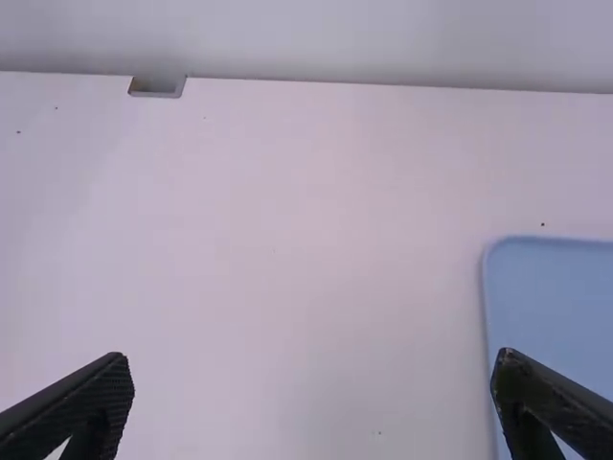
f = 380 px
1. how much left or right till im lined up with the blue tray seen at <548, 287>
From here, 206 mm to the right.
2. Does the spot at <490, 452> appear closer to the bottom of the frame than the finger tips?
Yes.
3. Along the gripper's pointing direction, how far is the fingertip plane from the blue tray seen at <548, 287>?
Something like 199 mm.
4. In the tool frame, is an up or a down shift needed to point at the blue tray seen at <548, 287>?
Go down.
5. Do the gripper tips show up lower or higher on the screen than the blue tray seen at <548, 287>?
In the photo, the gripper tips appear lower than the blue tray seen at <548, 287>.
